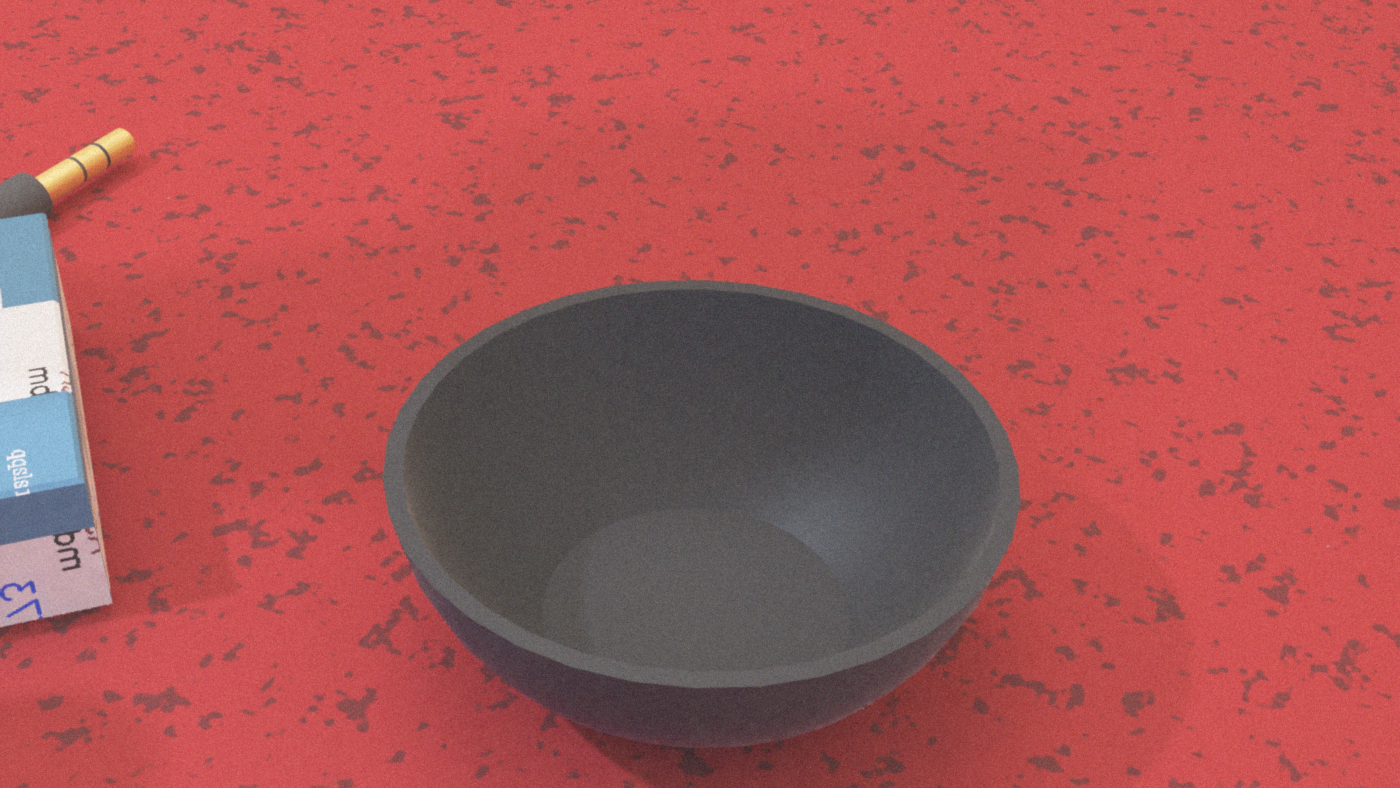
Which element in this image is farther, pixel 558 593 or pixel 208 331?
pixel 208 331

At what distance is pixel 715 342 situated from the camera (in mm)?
316

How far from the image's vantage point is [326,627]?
29.5 centimetres

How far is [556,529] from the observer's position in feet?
1.004

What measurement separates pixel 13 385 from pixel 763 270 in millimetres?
159

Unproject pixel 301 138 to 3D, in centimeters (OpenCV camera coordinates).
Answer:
(-9.6, -6.2, 42.6)

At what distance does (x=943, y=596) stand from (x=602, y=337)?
0.078 metres

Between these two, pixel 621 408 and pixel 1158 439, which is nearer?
pixel 621 408

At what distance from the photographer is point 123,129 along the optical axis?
408mm

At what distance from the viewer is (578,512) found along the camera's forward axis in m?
0.310

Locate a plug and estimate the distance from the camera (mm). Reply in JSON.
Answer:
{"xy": [62, 176], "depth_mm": 392}

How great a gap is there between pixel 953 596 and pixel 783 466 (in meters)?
0.069

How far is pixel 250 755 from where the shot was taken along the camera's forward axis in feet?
0.894

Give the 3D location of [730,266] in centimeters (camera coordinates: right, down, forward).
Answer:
(0.7, -2.8, 38.7)

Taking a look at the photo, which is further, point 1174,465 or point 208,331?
point 208,331

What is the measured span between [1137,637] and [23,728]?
0.182m

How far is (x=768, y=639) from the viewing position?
0.291m

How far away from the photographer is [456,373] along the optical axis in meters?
0.292
